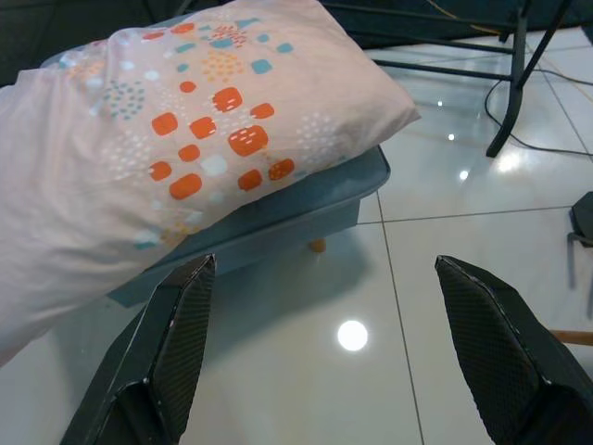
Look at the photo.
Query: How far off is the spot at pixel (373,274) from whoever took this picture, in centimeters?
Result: Approximately 89.7 cm
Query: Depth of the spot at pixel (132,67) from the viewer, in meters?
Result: Approximately 0.505 m
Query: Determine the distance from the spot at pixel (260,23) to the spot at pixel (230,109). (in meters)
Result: Approximately 0.195 m
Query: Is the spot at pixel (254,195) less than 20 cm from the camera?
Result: No
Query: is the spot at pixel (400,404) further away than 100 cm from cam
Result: No
